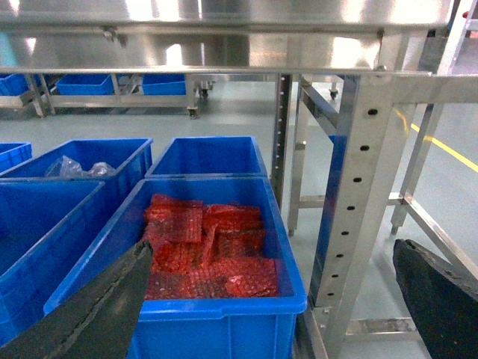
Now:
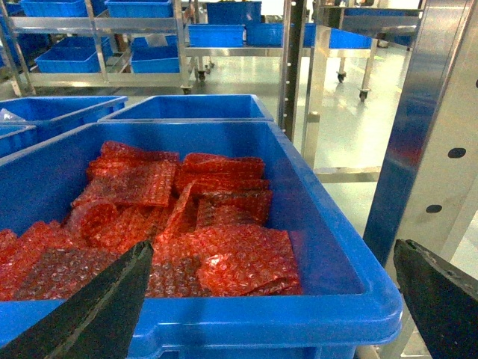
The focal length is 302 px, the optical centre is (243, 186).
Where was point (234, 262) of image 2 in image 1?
[244, 280]
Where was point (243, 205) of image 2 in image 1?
[246, 239]
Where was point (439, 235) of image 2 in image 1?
[346, 267]
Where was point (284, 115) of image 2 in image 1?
[277, 156]
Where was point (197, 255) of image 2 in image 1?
[224, 275]
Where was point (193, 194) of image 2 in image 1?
[216, 232]
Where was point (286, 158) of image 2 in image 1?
[272, 217]
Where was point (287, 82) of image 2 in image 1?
[278, 135]
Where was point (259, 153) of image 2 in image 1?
[257, 199]
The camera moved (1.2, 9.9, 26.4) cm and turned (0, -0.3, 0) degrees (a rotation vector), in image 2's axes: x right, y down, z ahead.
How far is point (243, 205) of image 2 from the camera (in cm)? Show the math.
Match in image 1: (246, 239)
Lens distortion: small
Without the rotation = (246, 239) rotated by (0, 0.3, 0) degrees = (248, 239)
Shift in y = 239 − 205 = 34 px
Pixels from centre = 239 − 186 = 53 px
Depth = (focal length × move down − pixels from centre × move ahead) ÷ shift = (302 × 9.9 − 53 × 26.4) ÷ 34 = (2989.8 − 1399.2) ÷ 34 = 1590.6 ÷ 34 = 46.8 cm
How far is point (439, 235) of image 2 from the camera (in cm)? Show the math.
Match in image 1: (346, 267)
Lens distortion: small
Without the rotation = (346, 267) rotated by (0, 0.3, 0) degrees = (348, 267)
Shift in x = 348 − 439 = -91 px
Pixels from centre = 348 − 243 = 105 px
Depth = (focal length × move right − pixels from centre × move ahead) ÷ shift = (302 × 1.2 − 105 × 26.4) ÷ (-91) = (362.4 − 2772) ÷ (-91) = -2409.6 ÷ (-91) = 26.5 cm
